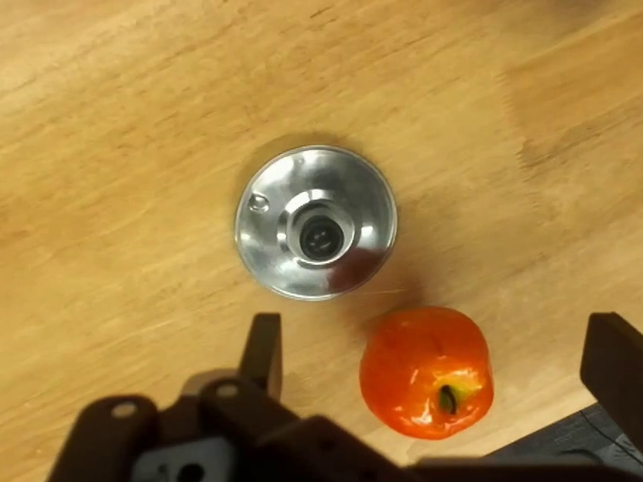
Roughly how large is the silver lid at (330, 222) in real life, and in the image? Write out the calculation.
Actual span ≈ 9.2 cm
Endpoints: (235, 222), (396, 222)
Span in pixels = 396 - 235 = 161 px
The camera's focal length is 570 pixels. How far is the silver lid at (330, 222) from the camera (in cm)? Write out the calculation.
Distance = focal length × actual span / span in pixels = 570 × 9.2 / 161 = 32.6 cm
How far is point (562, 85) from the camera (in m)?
0.322
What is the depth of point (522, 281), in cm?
37.0
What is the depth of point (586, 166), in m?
0.345
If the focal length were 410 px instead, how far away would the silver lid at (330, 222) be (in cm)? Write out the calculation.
Distance = focal length × actual span / span in pixels = 410 × 9.2 / 161 = 23.4 cm
